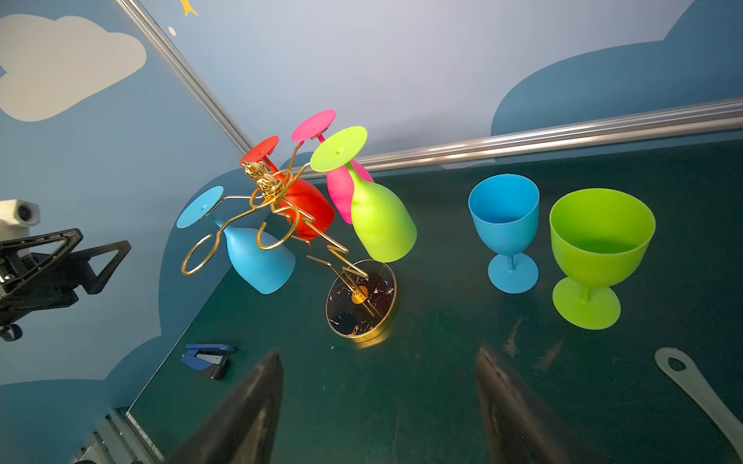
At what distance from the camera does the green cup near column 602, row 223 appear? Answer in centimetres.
About 30 centimetres.
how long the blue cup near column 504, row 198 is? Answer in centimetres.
About 18 centimetres.
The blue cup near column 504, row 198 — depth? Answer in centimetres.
About 38 centimetres.
